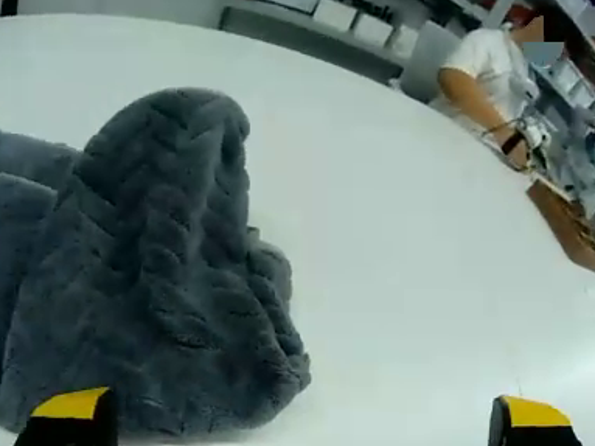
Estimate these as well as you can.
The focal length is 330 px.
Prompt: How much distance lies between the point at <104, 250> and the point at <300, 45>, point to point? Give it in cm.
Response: 232.6 cm

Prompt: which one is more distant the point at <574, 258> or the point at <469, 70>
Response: the point at <469, 70>

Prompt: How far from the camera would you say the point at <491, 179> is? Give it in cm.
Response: 67.7 cm

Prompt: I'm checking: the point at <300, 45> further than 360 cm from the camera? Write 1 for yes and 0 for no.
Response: 0

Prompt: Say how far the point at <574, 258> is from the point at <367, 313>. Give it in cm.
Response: 71.0 cm

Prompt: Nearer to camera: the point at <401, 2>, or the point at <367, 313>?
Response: the point at <367, 313>

